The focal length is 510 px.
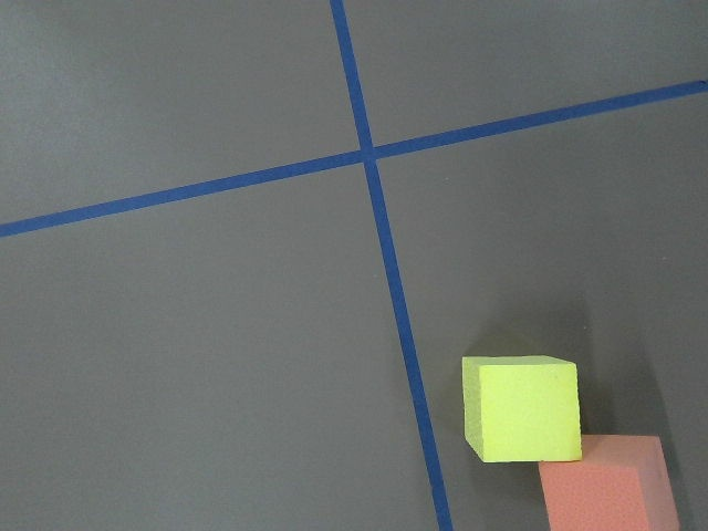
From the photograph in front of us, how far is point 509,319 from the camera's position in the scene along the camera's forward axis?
0.389m

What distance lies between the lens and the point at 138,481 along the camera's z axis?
0.388 meters

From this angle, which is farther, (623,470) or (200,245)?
(200,245)

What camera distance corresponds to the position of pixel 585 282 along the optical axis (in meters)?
0.390

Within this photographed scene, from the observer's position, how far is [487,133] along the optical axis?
401 millimetres

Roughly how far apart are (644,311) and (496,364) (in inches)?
5.82

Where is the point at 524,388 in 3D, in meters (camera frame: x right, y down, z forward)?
(0.104, 0.074, 0.314)

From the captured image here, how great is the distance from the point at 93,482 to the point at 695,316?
47.2 cm

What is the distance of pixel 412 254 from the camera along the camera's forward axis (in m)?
0.395

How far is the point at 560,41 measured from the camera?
40.4 cm

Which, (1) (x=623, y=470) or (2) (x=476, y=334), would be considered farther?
(2) (x=476, y=334)

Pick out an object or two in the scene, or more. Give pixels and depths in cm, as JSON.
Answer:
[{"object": "yellow block", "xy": [522, 408], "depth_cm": 31.2}]

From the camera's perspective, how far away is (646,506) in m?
0.291

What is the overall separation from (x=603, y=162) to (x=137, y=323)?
381 mm

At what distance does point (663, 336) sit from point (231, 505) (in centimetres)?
34.7

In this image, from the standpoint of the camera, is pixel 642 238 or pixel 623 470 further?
pixel 642 238

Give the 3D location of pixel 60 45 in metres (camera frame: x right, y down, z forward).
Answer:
(-0.238, -0.180, 0.415)

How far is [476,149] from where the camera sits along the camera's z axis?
0.400 meters
